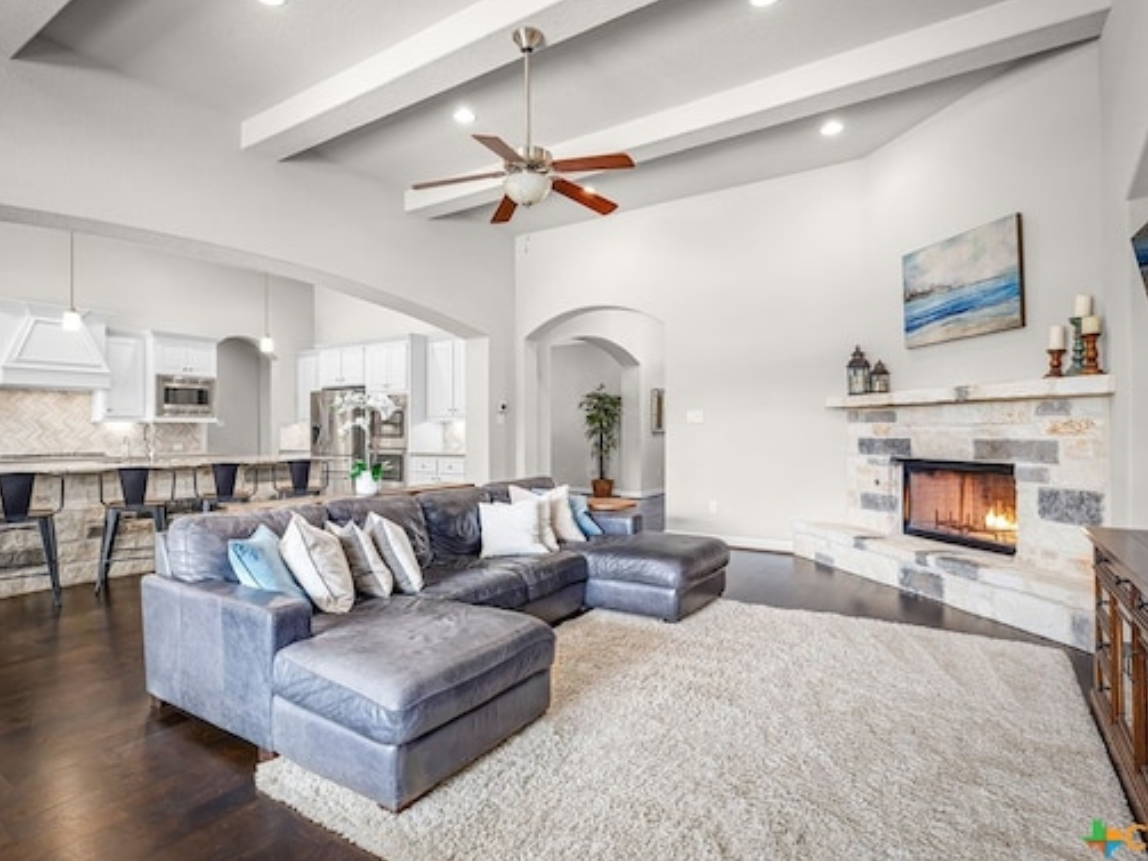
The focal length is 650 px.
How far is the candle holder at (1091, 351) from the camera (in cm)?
378.3
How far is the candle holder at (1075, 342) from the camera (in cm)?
389.5
